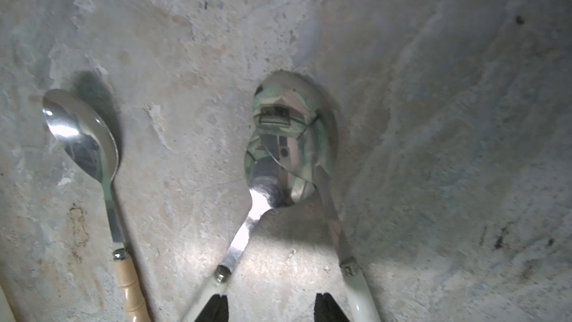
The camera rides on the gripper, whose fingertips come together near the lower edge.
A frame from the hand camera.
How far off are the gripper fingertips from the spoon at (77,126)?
13.4 cm
